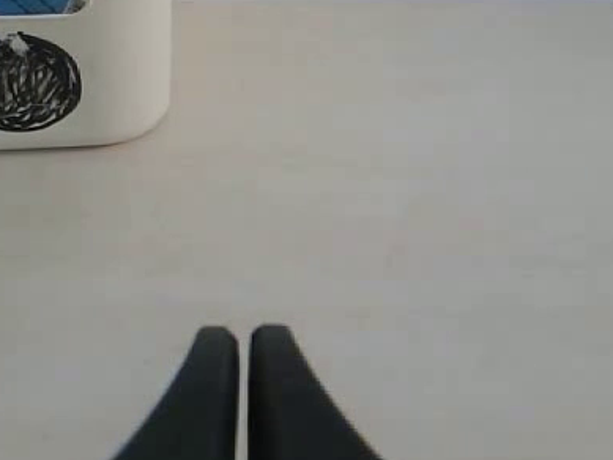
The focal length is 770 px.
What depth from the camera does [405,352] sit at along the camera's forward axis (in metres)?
0.36

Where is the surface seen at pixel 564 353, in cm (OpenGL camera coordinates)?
(11.5, -5.5, -36.4)

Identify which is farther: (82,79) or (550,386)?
(82,79)

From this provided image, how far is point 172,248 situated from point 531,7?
0.42 meters

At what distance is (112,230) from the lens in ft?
1.34

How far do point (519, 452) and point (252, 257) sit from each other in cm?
15.4

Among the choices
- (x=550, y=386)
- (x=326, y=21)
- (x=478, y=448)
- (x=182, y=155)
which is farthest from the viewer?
(x=326, y=21)

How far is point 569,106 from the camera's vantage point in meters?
0.54

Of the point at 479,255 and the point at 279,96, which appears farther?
the point at 279,96

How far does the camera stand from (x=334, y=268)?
397 millimetres

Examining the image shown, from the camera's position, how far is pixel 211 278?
386 millimetres

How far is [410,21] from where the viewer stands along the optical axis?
638mm

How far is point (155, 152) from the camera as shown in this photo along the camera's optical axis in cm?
47.0

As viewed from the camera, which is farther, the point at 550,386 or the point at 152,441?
the point at 550,386

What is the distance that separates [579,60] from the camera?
1.946 ft

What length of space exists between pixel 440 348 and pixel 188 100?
0.26 meters

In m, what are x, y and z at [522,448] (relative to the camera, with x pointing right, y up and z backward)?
(0.085, -0.086, -0.323)

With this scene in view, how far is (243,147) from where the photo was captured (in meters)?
0.48

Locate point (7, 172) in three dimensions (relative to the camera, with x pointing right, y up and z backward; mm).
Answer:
(-175, 33, -444)

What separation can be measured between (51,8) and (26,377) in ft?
0.64

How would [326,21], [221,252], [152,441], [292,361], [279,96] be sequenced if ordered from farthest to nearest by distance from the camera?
[326,21]
[279,96]
[221,252]
[292,361]
[152,441]

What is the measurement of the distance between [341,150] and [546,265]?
0.14 meters

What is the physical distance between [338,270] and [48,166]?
0.615 feet
